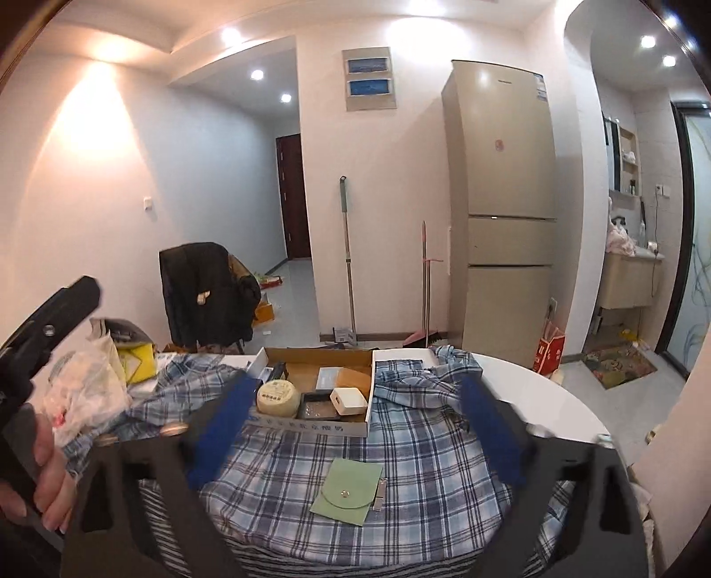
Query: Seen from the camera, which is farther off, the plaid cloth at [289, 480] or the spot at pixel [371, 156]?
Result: The spot at pixel [371, 156]
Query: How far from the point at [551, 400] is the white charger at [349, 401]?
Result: 37.3cm
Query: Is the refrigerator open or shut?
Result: It is shut.
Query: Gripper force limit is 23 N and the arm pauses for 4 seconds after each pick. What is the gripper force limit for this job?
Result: 23 N
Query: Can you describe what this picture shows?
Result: It shows a home interior with a table holding a shallow box of small items and a green pouch, with a tall fridge and long-handled cleaning tools against the wall behind.
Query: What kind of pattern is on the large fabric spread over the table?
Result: It has a plaid pattern of crossing dark and light lines.
